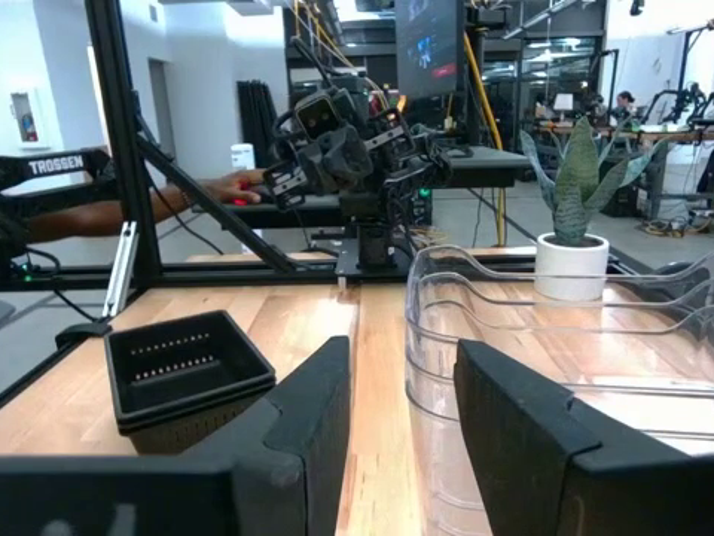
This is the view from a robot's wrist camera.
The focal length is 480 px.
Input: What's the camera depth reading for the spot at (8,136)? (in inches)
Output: 151.9 inches.
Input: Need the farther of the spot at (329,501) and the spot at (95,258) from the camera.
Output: The spot at (95,258).
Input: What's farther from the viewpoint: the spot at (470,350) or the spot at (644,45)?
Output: The spot at (644,45).
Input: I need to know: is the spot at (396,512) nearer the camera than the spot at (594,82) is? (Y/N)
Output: Y.
